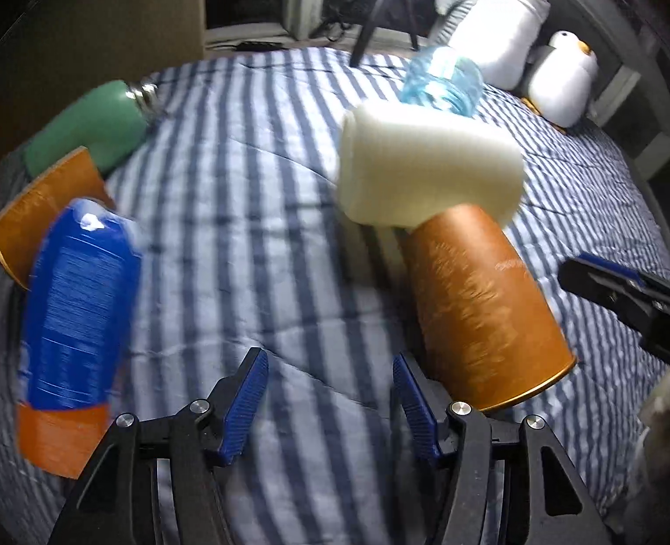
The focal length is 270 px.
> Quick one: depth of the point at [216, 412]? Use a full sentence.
The point at [216, 412] appears at a camera distance of 6.8 centimeters.
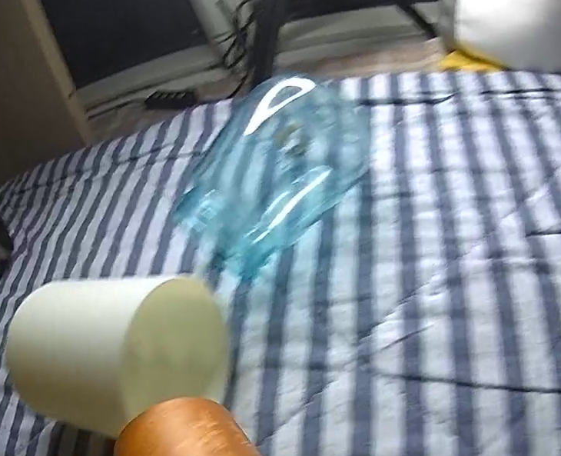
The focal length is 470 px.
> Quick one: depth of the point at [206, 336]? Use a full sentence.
The point at [206, 336] appears at a camera distance of 20.8 centimeters.
